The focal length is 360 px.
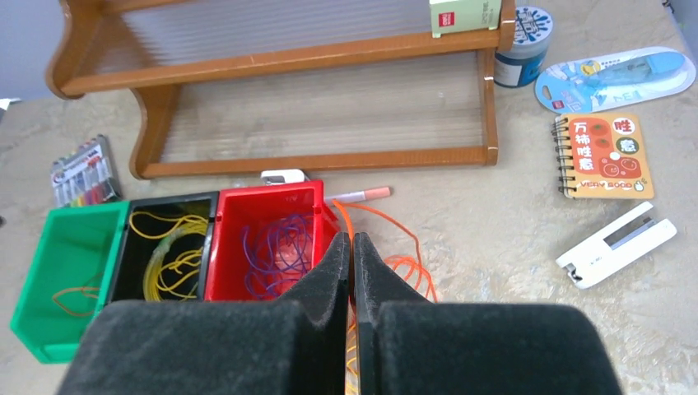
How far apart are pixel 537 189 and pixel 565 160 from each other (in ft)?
0.140

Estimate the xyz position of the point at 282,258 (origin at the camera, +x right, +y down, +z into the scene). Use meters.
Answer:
(-0.087, 0.066, 0.426)

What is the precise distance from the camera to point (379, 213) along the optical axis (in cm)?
42.9

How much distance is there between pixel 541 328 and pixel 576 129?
447 mm

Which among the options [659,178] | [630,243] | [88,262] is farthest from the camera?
[88,262]

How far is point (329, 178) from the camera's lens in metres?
0.465

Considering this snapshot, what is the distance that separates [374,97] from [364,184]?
0.133 metres

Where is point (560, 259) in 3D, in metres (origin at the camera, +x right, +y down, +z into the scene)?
(0.201, 0.055, 0.349)

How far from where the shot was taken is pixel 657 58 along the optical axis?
40.9 cm

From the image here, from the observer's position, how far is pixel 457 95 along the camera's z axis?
18.41 inches

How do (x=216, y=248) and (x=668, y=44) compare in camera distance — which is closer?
(x=216, y=248)

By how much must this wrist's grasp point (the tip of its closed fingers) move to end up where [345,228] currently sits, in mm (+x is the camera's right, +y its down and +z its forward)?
(-11, 15, 277)

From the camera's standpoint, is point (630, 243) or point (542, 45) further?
point (542, 45)

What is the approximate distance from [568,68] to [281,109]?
0.387m

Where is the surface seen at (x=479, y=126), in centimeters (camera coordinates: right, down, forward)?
(15.4, -9.6, 44.4)

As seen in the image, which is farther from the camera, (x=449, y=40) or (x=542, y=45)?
(x=542, y=45)

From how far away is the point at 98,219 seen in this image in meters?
0.453

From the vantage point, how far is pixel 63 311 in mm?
440

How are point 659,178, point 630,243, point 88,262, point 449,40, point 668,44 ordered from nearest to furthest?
1. point 449,40
2. point 630,243
3. point 659,178
4. point 668,44
5. point 88,262

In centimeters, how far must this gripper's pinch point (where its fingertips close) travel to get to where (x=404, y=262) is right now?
26.3

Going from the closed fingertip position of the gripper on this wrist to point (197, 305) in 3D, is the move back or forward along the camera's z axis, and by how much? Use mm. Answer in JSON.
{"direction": "back", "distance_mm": 115}

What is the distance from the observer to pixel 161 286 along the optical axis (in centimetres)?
42.5

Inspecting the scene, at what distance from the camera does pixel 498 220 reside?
1.297ft

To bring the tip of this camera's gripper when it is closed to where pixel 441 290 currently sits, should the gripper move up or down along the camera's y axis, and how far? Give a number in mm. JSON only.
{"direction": "down", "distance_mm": 78}

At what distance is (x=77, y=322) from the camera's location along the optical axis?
0.454m

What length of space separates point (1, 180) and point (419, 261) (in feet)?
2.380

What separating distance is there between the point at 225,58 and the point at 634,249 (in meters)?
0.445
